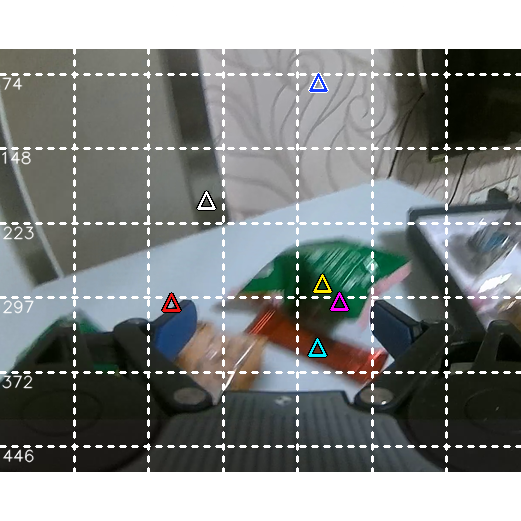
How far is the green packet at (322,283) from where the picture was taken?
239 millimetres, roughly.
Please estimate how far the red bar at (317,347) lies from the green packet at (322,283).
Roughly 54 millimetres in a straight line.
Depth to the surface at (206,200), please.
513 millimetres.
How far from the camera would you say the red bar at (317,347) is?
About 247 millimetres.
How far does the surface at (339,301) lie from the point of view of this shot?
About 226 millimetres.
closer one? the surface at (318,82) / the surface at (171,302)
I'd say the surface at (171,302).
